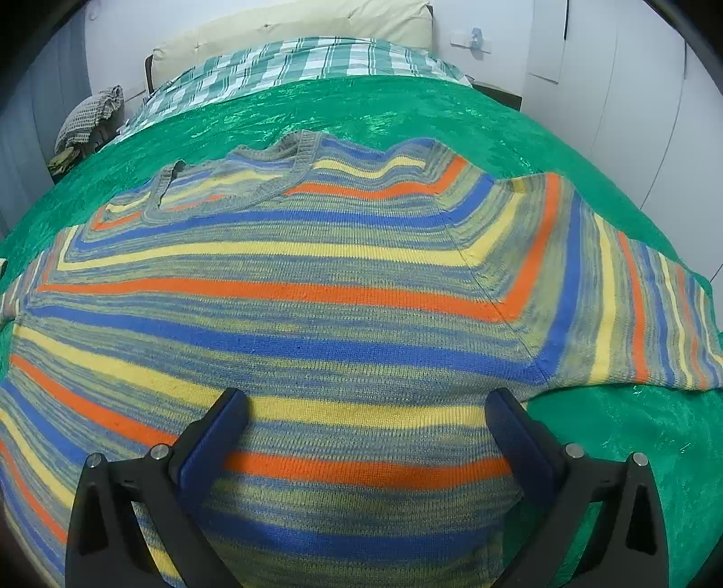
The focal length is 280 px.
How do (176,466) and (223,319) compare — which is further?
(223,319)

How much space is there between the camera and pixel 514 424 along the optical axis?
0.078 meters

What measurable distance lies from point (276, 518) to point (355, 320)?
8.3cm

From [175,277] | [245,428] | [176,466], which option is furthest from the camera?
[175,277]

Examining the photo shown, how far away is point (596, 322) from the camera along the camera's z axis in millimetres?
108

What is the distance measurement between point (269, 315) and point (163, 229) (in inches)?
5.04

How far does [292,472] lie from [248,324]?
64 mm

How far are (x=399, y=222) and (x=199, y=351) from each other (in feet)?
0.408

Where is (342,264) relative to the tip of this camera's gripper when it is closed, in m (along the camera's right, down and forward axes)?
(-0.013, -0.059, 0.004)

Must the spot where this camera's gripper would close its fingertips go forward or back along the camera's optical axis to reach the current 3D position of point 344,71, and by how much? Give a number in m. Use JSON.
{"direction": "forward", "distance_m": 0.576}

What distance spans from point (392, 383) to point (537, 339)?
6.9 centimetres

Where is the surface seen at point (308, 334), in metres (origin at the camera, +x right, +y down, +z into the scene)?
(-0.024, 0.010, 0.113)

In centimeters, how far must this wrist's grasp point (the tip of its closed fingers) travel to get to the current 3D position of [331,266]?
6.1

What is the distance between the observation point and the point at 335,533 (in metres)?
0.071

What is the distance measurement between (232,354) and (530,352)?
127 millimetres

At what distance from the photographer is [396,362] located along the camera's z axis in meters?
0.105

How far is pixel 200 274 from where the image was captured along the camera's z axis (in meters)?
0.130

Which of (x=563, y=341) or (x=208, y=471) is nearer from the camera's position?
(x=208, y=471)

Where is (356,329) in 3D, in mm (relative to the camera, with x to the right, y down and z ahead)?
(-5, 8, 114)

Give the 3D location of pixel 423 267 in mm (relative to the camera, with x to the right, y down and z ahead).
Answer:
(27, -21, 135)

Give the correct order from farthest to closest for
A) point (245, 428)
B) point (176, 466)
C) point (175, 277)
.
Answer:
1. point (175, 277)
2. point (245, 428)
3. point (176, 466)

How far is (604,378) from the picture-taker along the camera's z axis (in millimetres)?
95

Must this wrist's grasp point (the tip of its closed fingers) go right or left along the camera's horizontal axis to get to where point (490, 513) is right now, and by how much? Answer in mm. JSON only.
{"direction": "right", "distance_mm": 42}

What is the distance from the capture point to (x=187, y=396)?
0.096 metres

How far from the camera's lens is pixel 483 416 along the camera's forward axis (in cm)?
9.5

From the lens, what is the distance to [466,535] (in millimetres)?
70
